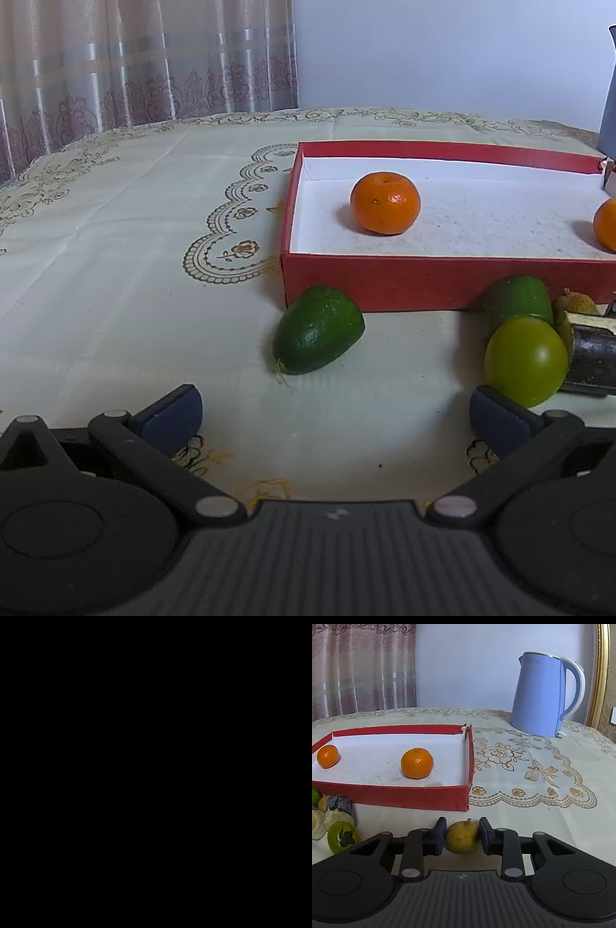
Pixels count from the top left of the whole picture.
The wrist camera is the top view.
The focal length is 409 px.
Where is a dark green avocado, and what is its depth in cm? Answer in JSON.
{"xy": [319, 329], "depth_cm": 15.7}
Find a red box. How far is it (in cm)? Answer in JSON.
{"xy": [457, 279], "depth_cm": 18.3}
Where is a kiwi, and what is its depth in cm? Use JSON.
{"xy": [575, 303], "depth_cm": 16.8}
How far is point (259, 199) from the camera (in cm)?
31.6
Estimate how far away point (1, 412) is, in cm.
13.4
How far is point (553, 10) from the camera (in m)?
0.787
